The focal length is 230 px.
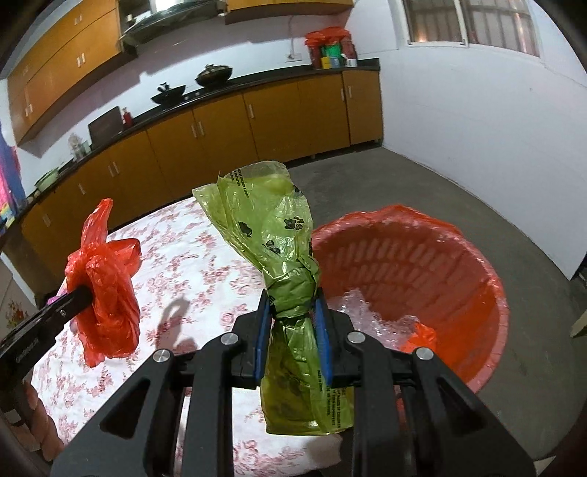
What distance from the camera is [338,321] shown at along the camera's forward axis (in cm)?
9.0

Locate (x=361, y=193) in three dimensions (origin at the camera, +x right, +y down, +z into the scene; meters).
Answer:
(0.421, -0.279, 1.335)

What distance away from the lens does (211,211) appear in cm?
14.1

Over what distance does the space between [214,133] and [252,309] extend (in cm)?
155.5

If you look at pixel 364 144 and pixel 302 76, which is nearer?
pixel 302 76

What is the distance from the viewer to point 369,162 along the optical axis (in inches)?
65.65

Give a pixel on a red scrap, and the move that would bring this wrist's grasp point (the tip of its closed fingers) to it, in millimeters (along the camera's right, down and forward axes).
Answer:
[418,336], offset (216, 132, 193)

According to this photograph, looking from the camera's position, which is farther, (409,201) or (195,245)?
(409,201)

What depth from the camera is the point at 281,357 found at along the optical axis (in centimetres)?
10.0

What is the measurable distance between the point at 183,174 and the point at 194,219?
1.353 m

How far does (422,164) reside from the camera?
1509 mm

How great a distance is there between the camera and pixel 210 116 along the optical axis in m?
1.358

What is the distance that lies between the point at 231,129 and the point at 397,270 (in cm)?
153.1

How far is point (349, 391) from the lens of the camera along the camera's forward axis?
0.088 metres

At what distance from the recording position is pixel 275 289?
105 millimetres

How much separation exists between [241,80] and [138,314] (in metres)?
2.158

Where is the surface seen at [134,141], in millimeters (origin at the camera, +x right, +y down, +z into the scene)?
(-1166, -715, 1244)

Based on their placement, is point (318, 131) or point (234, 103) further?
point (318, 131)

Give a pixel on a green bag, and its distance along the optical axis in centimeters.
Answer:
(283, 257), 11.6 centimeters

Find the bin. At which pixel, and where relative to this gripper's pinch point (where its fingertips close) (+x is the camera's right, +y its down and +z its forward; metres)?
[422,264], offset (0.204, 0.005, 0.187)
